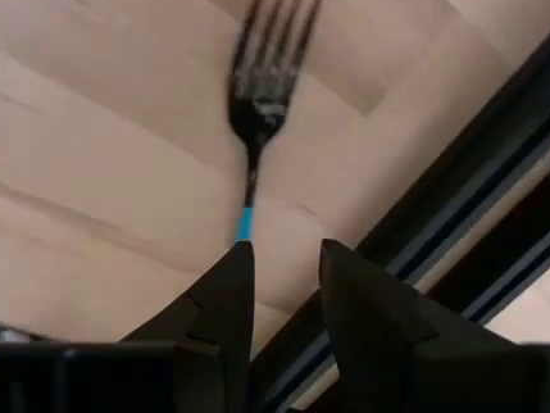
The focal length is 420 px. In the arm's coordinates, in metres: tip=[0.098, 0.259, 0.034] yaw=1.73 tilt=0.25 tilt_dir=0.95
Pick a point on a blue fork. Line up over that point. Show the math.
Blue fork: pixel (258, 92)
Where the gripper would land: (259, 173)
Error right in the image: about 0.000 m
Error up in the image: about 0.028 m
Image right, in the arm's axes = (cos(yaw), sin(yaw)) = (cos(1.73), sin(1.73)) = (-0.159, 0.987)
Image up, in the arm's axes = (-sin(yaw), cos(yaw)) = (-0.987, -0.159)
Move = error right * image right + error up * image up = 0.000 * (-0.159, 0.987) + 0.028 * (-0.987, -0.159) = (-0.028, -0.004) m
New position = tip + move = (0.098, 0.259) + (-0.028, -0.004) = (0.070, 0.255) m
Length of the move = sqrt((-0.028)^2 + (-0.004)^2) = 0.028 m
Lined up before moving (within 0.02 m)? 0.028 >= 0.02, so no
